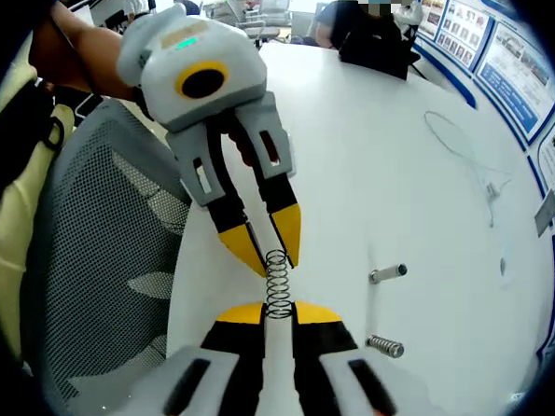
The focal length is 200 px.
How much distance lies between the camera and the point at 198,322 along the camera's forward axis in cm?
17.4

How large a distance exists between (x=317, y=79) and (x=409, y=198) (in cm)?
32.1

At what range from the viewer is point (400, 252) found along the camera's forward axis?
209mm

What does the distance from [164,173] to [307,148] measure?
19.6 centimetres

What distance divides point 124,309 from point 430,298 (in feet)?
1.64

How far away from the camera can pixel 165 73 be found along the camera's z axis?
60mm

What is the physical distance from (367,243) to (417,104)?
1.438ft

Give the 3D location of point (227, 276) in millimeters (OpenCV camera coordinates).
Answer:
(-54, 73, 197)

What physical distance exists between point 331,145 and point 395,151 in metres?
0.12

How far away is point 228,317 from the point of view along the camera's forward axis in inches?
3.13

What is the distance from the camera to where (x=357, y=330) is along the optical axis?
17.1 centimetres

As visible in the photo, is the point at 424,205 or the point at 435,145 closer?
the point at 424,205

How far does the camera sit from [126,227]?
27.0 centimetres

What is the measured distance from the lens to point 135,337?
26.1cm

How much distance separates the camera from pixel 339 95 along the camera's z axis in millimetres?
343

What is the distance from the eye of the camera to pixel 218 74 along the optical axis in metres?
0.07

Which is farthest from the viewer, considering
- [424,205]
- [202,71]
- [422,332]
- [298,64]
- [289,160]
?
[298,64]

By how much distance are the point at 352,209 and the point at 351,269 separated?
0.07m

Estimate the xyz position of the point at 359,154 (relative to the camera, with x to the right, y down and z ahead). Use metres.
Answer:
(0.124, -0.082, 0.272)

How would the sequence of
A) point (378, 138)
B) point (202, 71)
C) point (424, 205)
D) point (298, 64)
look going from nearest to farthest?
point (202, 71)
point (424, 205)
point (378, 138)
point (298, 64)

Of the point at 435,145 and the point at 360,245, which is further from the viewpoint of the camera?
the point at 435,145

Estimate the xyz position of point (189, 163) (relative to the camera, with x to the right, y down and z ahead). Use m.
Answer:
(-0.057, -0.029, 0.117)
